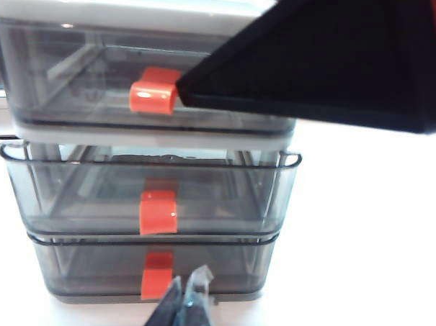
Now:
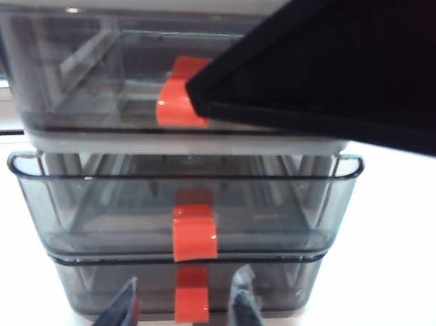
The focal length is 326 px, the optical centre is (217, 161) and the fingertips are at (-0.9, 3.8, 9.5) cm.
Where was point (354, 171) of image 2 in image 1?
[295, 162]
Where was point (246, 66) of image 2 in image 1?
[225, 66]
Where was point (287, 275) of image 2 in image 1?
[246, 258]
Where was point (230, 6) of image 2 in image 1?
[200, 26]
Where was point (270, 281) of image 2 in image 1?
[230, 264]
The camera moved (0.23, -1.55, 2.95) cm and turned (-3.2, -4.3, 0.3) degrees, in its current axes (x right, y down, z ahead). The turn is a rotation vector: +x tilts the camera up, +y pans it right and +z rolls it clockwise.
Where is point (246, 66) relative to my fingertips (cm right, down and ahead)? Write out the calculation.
Same point in image 1: (225, 66)
Lens distortion: small
Without the rotation = (225, 66) rotated by (3.2, 4.3, -0.3) degrees = (249, 45)
Disparity in y = 45 - 66 = -21 px
Pixels from centre = 45 - 161 = -116 px
Depth = (focal length · move down - pixels from centre · move ahead) / disparity = (326 · (-1.55) - (-116) · 2.95) / (-21) = (-505.3 - (-342.2)) / (-21) = -163.1 / (-21) = 7.8 cm
Right of the camera = (x - centre x) · depth / focal length = (246 - 217) · 7.8 / 326 = 0.7 cm
Down from the camera = (y - centre y) · depth / focal length = (66 - 161) · 7.8 / 326 = -2.3 cm
Offset = (right, down, depth) - fingertips = (0.7, -2.3, 7.8) - (-0.9, 3.8, 9.5) = (1.6, -6.1, -1.7) cm
Is that point where the fingertips would close? no
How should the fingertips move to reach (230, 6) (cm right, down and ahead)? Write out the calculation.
Same point in image 1: (200, 26)
Lens distortion: small
Without the rotation = (200, 26) rotated by (3.2, 4.3, -0.3) degrees = (224, 4)
Disparity in x = 224 - 230 = -6 px, too small to triangulate
Depth by eye ≈ 10.5 cm
Right of the camera = (x - centre x) · depth / focal length = (230 - 217) · 10.5 / 326 = 0.4 cm
Down from the camera = (y - centre y) · depth / focal length = (6 - 161) · 10.5 / 326 = -5.0 cm
Offset = (right, down, depth) - fingertips = (0.4, -5.0, 10.5) - (-0.9, 3.8, 9.5) = (1.3, -8.8, 1.0) cm
Is that point where the fingertips would close? no
